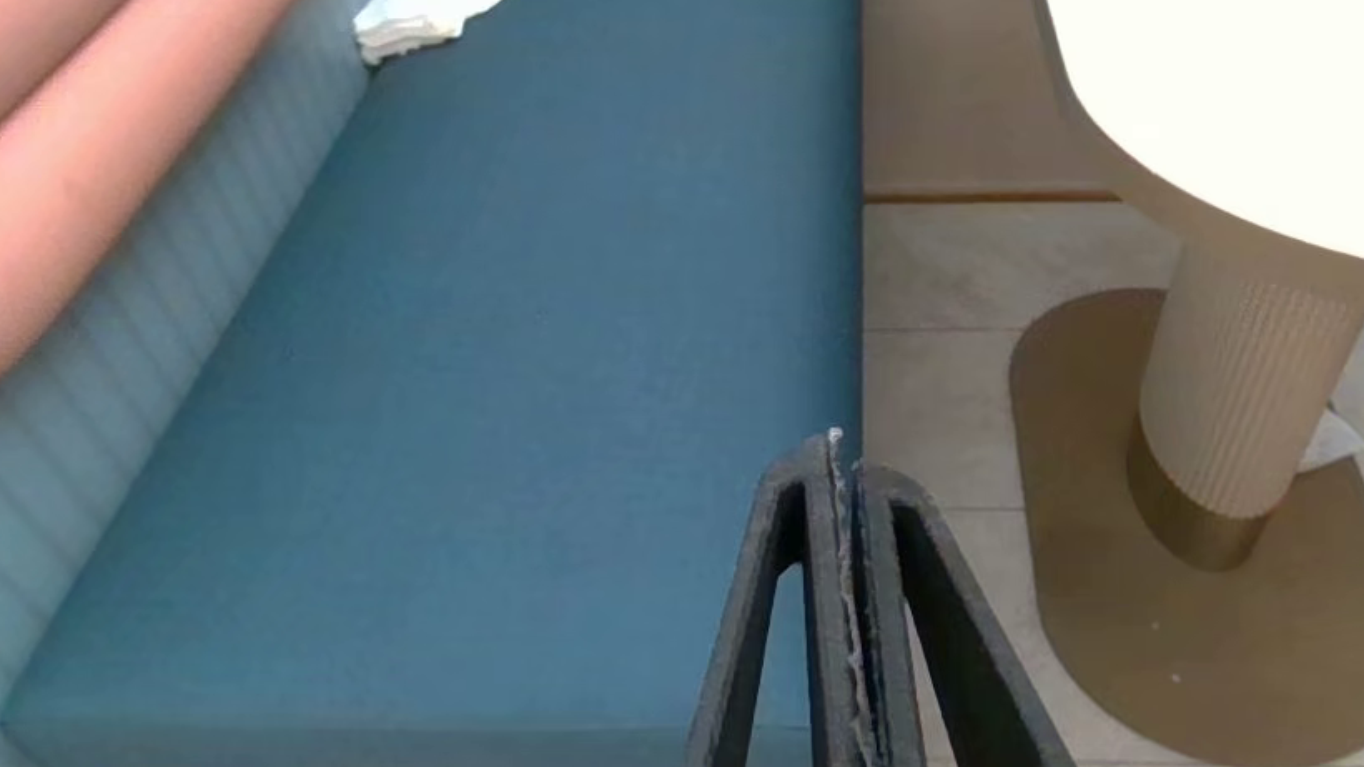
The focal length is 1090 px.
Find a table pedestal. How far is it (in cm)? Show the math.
Pixel: (1225, 604)
Edges: (1172, 288), (1255, 765)
Size in pixels = √((1255 − 1172)² + (765 − 288)²) = 484 px
True size ≈ 48.2 cm
Depth = focal length × true size ÷ size in pixels = 1090 × 48.2 ÷ 484 = 108.5 cm
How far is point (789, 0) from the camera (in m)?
1.119
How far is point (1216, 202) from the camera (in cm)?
39.6
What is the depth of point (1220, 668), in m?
1.122
